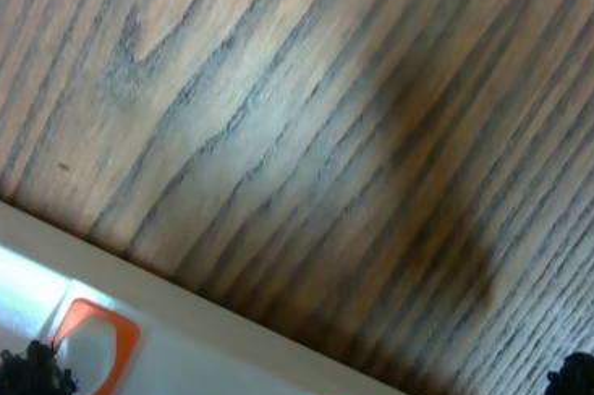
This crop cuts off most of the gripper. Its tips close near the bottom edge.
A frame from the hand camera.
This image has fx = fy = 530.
Check whether the strip at column 180, row 384 sits less than 1 centimeter away from the jaw tips.
Options: No | Yes
Answer: No
